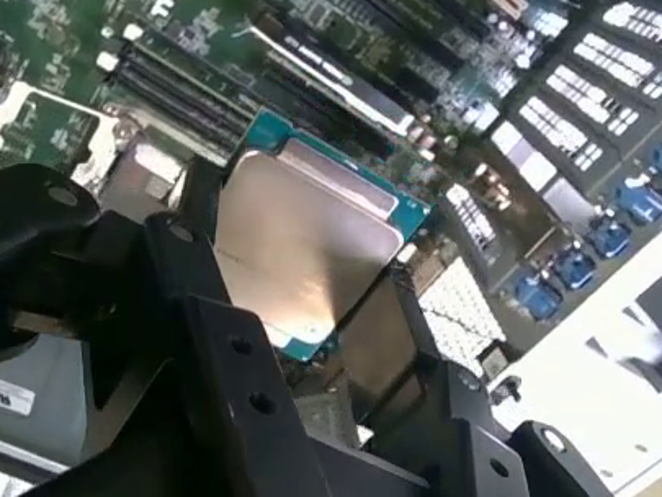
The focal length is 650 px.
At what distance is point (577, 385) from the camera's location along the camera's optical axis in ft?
1.807

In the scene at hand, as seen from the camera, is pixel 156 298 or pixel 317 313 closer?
pixel 156 298

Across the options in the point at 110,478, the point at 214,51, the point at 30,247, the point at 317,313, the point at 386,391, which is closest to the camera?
the point at 110,478

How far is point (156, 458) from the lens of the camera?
73mm

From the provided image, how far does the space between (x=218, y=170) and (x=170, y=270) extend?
0.045 meters

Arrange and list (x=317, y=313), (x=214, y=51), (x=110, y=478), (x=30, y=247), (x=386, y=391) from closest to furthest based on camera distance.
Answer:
1. (x=110, y=478)
2. (x=30, y=247)
3. (x=386, y=391)
4. (x=317, y=313)
5. (x=214, y=51)

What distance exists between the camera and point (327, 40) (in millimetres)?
356

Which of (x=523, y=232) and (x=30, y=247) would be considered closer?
(x=30, y=247)

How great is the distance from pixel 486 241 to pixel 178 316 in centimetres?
27.5

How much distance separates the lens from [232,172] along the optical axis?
13.6cm

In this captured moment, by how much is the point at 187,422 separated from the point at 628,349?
51.7cm

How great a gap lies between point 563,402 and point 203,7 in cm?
43.0

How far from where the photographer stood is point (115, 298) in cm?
10.7

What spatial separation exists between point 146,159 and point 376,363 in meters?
0.276

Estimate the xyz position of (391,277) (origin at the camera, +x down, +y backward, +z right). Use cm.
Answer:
(0.7, -15.0, 1.4)

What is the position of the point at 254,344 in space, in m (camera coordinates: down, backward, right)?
(0.013, -0.087, -0.011)

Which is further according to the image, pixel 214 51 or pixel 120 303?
pixel 214 51

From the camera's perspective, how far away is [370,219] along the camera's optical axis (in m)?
0.144

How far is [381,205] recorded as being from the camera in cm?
14.4

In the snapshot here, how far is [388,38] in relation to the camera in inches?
14.15

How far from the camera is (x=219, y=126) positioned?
0.371m

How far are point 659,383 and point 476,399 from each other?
0.471 meters

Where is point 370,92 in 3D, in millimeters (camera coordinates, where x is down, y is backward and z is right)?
(-72, -303, 17)
